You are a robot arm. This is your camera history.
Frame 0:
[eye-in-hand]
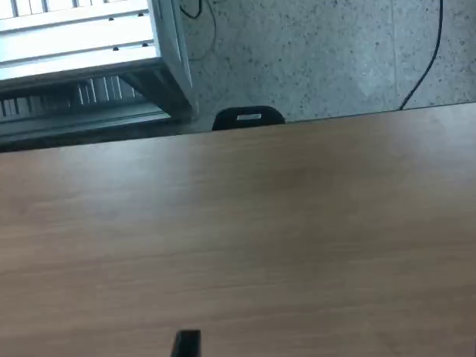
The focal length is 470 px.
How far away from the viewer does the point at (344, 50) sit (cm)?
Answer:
125.3cm
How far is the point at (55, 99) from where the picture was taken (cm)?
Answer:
108.4cm
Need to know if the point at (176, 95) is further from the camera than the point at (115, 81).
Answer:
nope
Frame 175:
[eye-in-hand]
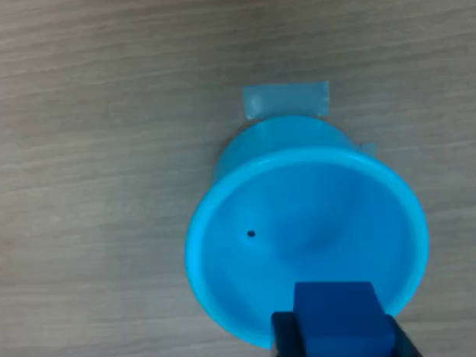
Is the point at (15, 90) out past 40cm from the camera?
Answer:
nope
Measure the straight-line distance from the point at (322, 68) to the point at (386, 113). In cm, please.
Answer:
4.3cm
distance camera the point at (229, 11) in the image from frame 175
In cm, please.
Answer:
22.7cm
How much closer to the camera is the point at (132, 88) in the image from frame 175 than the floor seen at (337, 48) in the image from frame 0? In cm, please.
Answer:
101.0cm
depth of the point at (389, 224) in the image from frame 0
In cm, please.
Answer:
55.3cm
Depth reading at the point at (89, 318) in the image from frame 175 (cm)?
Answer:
30.1cm
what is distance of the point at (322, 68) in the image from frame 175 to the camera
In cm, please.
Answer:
23.8cm
